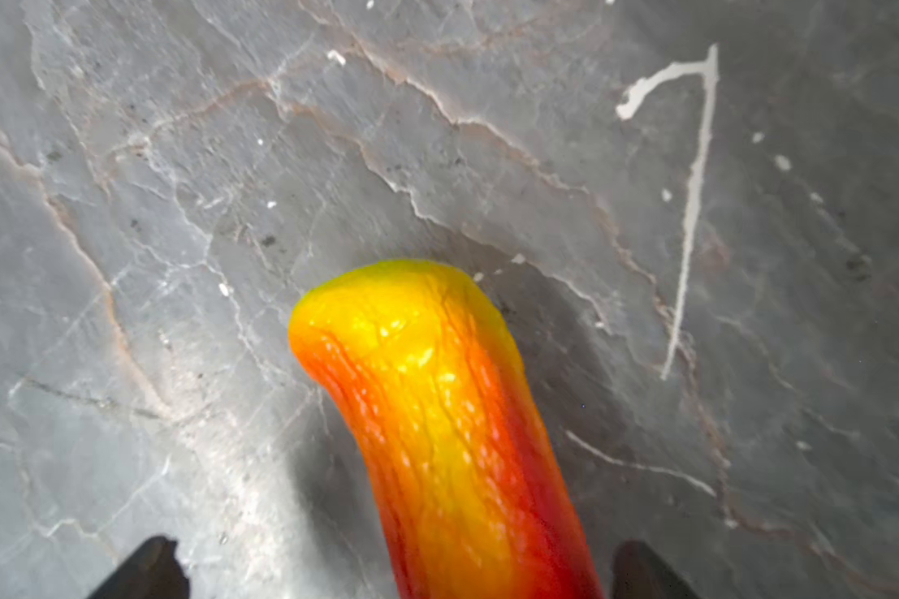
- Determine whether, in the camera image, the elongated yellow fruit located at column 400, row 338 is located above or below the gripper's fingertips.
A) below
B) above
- B
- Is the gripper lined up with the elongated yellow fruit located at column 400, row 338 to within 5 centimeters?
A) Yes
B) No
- A
